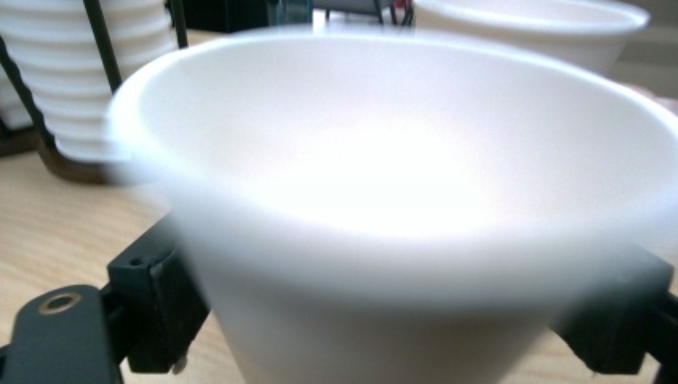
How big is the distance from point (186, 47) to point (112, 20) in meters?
0.057

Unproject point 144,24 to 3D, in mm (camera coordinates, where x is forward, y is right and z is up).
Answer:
(190, -107, 92)

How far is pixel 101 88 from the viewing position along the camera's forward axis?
18.8 cm

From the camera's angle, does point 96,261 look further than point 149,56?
No

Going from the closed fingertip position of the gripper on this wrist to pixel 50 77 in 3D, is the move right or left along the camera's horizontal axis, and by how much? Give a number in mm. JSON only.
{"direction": "left", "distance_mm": 160}

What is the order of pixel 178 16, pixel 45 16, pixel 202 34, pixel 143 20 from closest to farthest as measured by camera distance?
1. pixel 45 16
2. pixel 143 20
3. pixel 178 16
4. pixel 202 34

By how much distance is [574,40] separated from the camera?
0.113 m

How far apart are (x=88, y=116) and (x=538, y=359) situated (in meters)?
0.252

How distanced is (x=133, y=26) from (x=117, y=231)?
0.110m

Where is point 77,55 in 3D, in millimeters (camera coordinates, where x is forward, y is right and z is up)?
(176, -133, 70)

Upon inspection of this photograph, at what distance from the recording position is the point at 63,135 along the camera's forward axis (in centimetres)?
20.5

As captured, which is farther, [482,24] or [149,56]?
[149,56]

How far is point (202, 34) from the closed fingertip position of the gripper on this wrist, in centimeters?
51.7

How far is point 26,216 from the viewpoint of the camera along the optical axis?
19.0 cm

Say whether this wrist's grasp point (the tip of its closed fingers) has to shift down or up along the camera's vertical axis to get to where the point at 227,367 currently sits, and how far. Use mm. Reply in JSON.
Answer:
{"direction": "down", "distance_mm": 59}

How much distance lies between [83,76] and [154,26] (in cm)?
4.6

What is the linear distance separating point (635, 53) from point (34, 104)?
1.747m

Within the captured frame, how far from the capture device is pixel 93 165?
0.691ft

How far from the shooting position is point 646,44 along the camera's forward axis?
126.5 cm

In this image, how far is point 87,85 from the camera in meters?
0.186

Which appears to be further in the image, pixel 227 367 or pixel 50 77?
pixel 50 77

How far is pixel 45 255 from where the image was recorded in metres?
0.169

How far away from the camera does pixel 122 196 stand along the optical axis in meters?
0.208

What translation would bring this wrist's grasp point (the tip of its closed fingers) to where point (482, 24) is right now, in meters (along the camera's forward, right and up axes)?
(0.008, 0.041, 0.065)

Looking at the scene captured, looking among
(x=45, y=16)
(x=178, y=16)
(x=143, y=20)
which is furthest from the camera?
(x=178, y=16)

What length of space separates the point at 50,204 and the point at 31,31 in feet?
0.302

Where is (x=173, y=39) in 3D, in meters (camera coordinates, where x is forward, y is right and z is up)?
(0.218, -0.104, 0.096)
